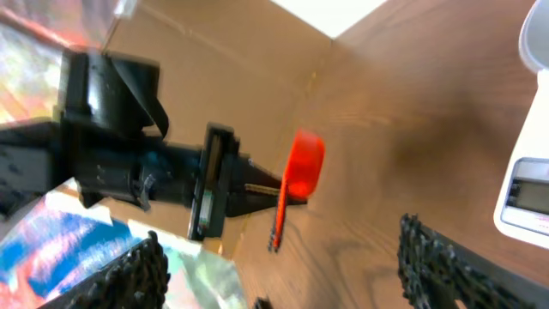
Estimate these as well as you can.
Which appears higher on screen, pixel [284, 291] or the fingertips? In the picture, the fingertips appear higher than pixel [284, 291].
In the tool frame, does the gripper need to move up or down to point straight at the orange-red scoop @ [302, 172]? It's down in the gripper's frame.
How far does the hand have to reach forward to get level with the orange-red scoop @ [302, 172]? 0.142 metres ahead.
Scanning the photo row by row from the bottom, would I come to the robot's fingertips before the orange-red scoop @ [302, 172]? Yes.
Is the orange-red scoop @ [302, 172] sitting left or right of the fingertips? Confirmed: right.
